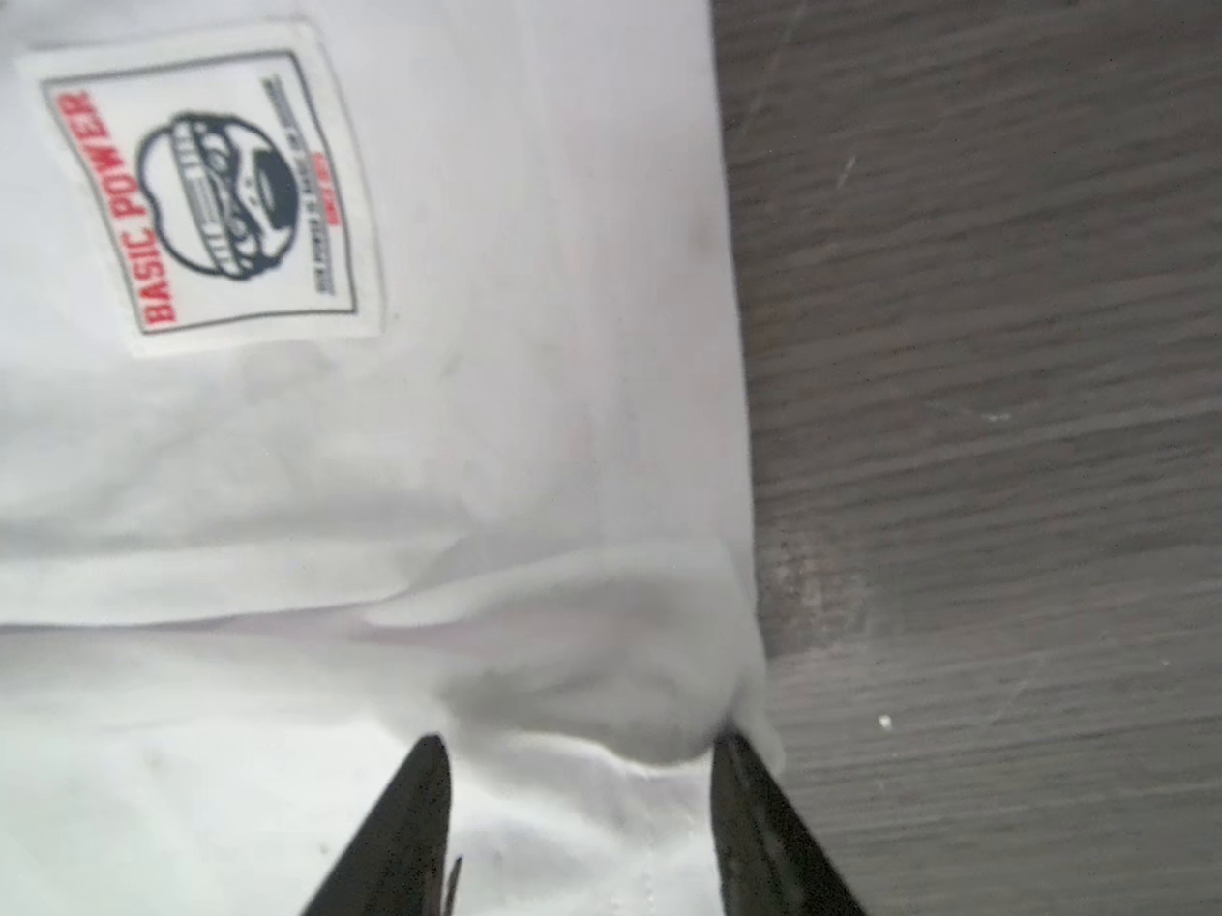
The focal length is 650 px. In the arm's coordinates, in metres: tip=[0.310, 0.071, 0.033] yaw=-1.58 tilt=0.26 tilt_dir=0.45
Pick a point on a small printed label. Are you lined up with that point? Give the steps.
Small printed label: pixel (203, 130)
Where the gripper would land: (602, 665)
Error right in the image ≈ -0.046 m
Error up in the image ≈ 0.082 m
Image right, in the arm's axes = (cos(yaw), sin(yaw)) = (cos(-1.58), sin(-1.58)) = (-0.009, -1.000)
Image up, in the arm's axes = (-sin(yaw), cos(yaw)) = (1.000, -0.009)
Move = error right × image right + error up × image up = -0.046 × (-0.009, -1.000) + 0.082 × (1.000, -0.009) = (0.082, 0.045) m
New position = tip + move = (0.310, 0.071) + (0.082, 0.045) = (0.392, 0.116) m
Length of the move = √(0.082² + 0.045²) = 0.094 m
Lined up (within 0.02 m)? 0.094 ≥ 0.02, so no
